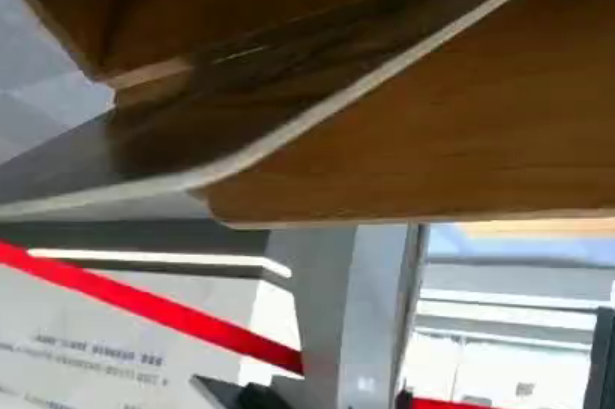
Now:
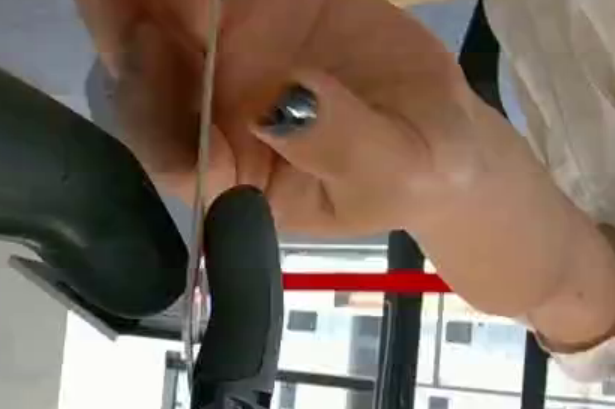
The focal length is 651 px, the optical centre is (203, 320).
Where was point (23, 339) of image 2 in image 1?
out of view
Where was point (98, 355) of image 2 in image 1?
out of view
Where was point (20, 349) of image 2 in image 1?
out of view
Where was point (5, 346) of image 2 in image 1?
out of view
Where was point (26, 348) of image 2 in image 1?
out of view
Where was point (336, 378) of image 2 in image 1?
out of view
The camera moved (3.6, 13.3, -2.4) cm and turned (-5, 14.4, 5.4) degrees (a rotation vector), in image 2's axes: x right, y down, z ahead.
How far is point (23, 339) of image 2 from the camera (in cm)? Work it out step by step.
In image 1: out of view, so can't triangulate
Estimated depth ≈ 319.1 cm
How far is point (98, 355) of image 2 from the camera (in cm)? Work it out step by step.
In image 1: out of view, so can't triangulate
Estimated depth ≈ 333.7 cm
